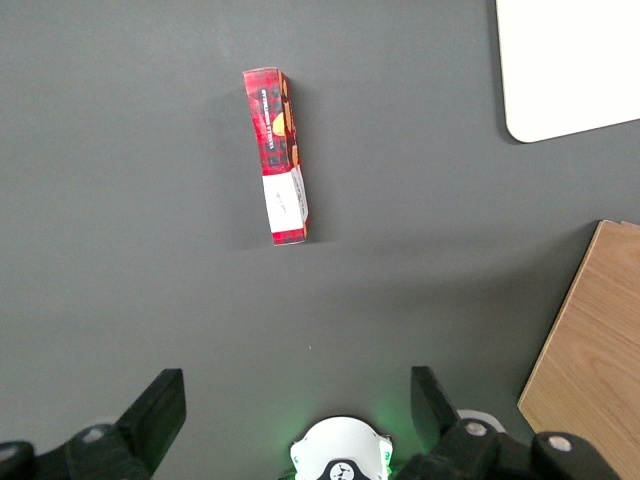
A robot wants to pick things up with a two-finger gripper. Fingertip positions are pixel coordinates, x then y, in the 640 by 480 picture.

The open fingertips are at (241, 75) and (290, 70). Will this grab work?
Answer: No

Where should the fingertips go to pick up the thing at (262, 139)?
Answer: [[257, 163], [299, 156]]

